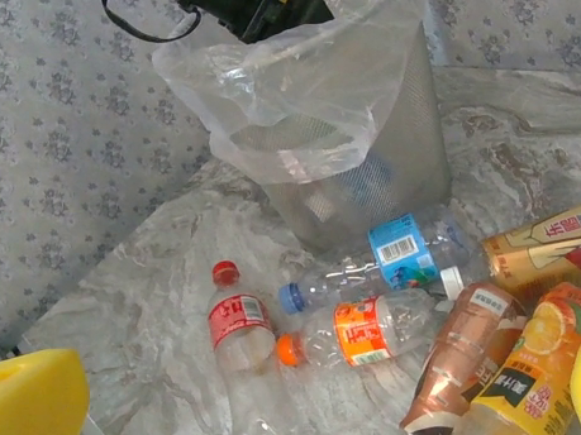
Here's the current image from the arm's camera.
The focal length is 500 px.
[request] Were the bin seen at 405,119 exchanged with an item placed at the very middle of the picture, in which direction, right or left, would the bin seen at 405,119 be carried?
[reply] left
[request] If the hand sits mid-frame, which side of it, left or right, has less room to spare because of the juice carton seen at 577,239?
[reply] right
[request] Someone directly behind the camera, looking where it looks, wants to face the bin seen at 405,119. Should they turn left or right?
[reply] right
